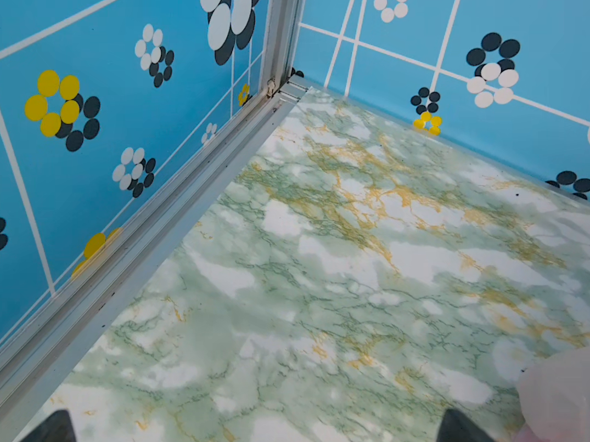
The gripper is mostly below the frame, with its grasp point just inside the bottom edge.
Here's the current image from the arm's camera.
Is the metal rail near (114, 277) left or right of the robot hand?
Left
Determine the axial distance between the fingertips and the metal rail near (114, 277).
Approx. 227 millimetres
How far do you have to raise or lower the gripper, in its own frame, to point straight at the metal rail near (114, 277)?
Down by 115 millimetres
